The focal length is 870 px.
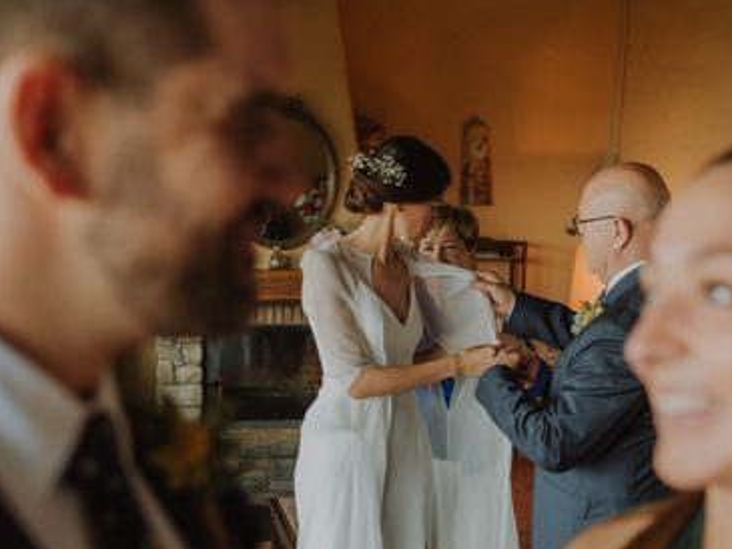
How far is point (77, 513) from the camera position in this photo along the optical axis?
64cm

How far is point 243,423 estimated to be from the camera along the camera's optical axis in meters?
5.89

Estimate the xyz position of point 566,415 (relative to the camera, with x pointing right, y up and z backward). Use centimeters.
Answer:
(49, -35, -212)

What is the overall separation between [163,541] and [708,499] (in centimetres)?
74

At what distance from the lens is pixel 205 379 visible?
5813 mm

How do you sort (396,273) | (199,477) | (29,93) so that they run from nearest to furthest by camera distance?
(29,93)
(199,477)
(396,273)

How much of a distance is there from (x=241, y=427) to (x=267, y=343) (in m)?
0.72

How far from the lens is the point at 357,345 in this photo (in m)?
2.42

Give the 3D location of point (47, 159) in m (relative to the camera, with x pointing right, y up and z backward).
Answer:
(-0.21, 0.07, -0.57)

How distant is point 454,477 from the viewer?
2614 millimetres

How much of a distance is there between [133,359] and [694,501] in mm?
785

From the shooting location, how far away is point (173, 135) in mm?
582

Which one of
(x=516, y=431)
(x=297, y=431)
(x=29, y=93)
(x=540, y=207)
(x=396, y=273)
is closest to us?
(x=29, y=93)

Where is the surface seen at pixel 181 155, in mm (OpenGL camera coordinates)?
(-122, 78, -585)

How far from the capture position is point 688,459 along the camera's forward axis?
939 mm

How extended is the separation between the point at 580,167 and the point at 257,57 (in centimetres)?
718

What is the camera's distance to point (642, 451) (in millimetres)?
2178

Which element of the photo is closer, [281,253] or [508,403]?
[508,403]

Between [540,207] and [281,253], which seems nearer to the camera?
[281,253]

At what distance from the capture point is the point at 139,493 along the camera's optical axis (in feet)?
2.35

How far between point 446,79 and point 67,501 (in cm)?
720

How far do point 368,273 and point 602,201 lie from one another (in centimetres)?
67

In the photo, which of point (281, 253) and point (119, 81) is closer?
point (119, 81)
